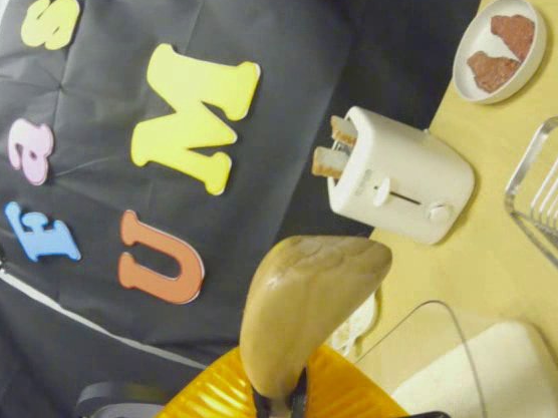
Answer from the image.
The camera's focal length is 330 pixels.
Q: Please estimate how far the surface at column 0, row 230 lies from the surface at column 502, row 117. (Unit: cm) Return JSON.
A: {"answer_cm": 158.0}
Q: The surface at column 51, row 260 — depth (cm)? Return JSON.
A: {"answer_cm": 94.6}
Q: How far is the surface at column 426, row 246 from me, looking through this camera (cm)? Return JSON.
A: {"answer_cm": 42.0}
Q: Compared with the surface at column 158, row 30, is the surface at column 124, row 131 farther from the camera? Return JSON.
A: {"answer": true}
